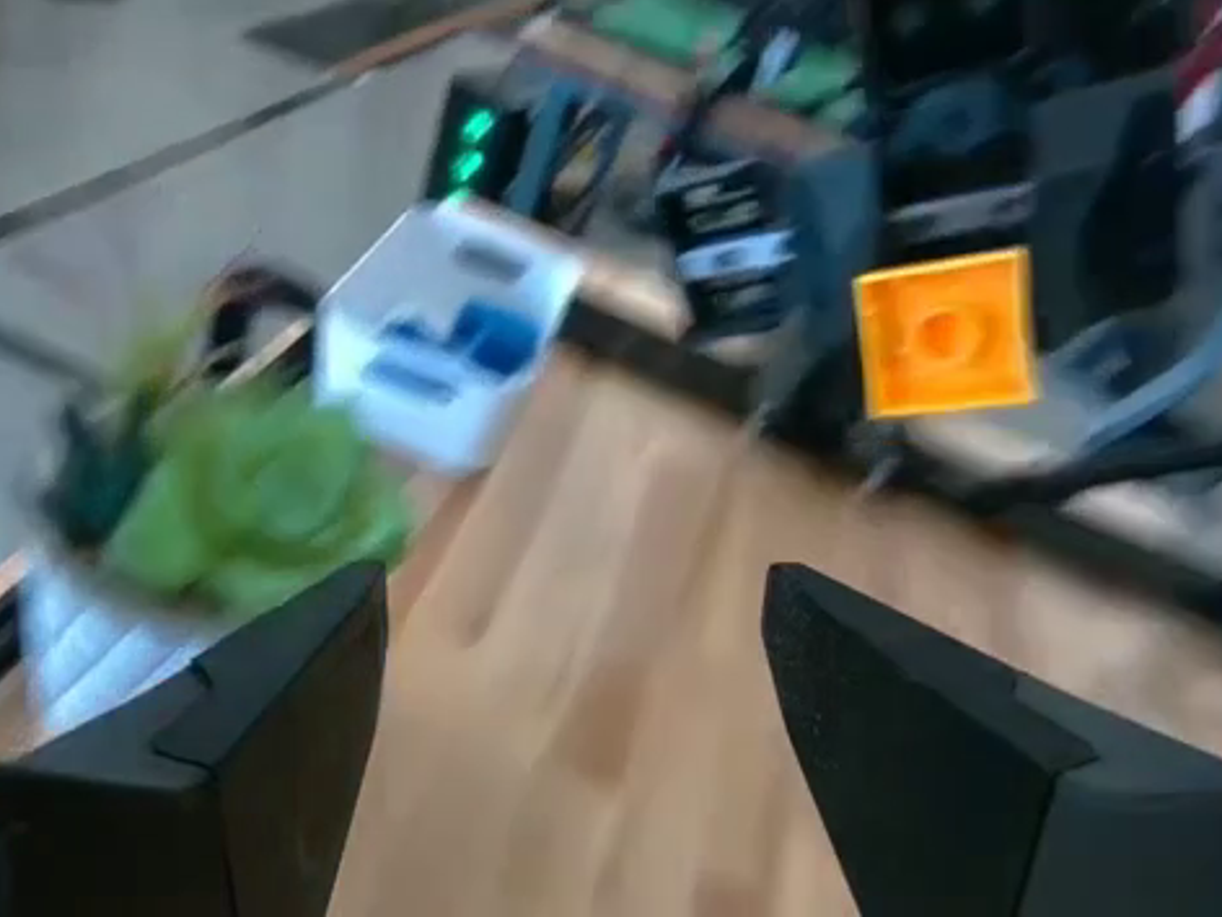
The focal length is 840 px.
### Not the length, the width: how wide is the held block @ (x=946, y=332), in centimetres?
4.0

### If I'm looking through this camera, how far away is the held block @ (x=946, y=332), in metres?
0.203

